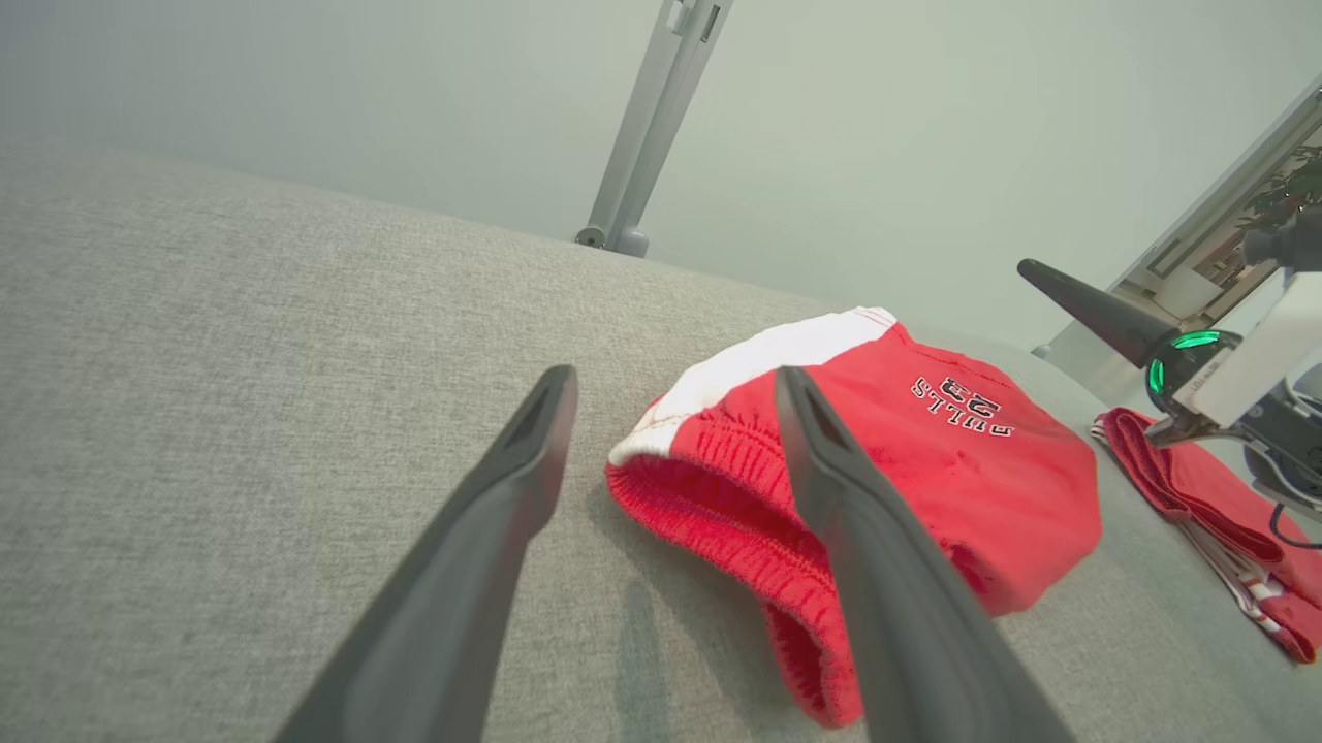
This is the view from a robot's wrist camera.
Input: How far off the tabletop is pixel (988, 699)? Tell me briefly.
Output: It's 9.8 centimetres up.
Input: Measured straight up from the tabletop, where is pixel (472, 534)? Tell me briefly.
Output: It's 7.4 centimetres up.
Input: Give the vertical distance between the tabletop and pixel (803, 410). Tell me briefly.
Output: It's 9.0 centimetres up.
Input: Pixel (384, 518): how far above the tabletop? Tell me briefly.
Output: Its height is 0.0 centimetres.
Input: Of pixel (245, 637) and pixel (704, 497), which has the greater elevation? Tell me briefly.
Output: Pixel (704, 497) is higher.
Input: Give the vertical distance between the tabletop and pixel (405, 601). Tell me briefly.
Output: It's 7.3 centimetres up.
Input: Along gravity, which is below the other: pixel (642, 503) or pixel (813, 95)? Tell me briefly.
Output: It's pixel (642, 503).
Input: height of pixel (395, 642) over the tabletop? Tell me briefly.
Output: Its height is 7.3 centimetres.
